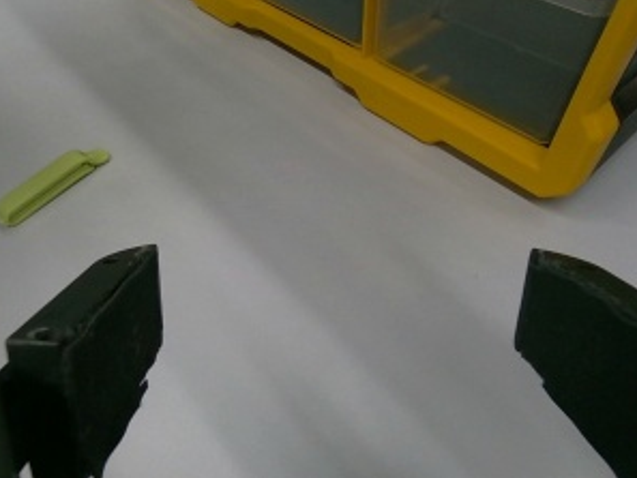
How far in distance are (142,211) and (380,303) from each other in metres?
0.131

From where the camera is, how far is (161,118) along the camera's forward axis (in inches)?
11.24

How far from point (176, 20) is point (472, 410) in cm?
34.7

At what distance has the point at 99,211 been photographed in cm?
24.0

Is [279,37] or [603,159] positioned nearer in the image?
[603,159]

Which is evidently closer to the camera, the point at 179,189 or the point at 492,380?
the point at 492,380

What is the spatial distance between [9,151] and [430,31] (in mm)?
252

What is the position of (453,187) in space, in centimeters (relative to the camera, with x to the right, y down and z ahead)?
(6.9, -2.6, 24.3)

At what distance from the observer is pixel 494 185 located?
24.3 cm

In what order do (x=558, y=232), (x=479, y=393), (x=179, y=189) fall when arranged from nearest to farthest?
1. (x=479, y=393)
2. (x=558, y=232)
3. (x=179, y=189)

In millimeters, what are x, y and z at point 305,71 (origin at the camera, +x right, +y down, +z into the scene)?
(-9, -112, 311)

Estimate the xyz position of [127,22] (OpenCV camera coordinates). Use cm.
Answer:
(-15.4, -17.5, 36.4)

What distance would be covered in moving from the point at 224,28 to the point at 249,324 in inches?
9.95

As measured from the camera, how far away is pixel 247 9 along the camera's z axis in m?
0.325

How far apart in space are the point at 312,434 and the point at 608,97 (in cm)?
17.5

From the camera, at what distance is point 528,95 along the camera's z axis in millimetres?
215

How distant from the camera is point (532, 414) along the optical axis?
17.3cm

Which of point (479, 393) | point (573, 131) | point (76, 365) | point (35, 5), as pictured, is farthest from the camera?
point (35, 5)

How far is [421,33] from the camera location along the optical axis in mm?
241

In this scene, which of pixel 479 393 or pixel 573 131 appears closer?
pixel 479 393

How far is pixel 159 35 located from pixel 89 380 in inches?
13.63

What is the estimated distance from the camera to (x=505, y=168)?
0.232 meters

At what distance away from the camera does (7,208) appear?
0.228 metres
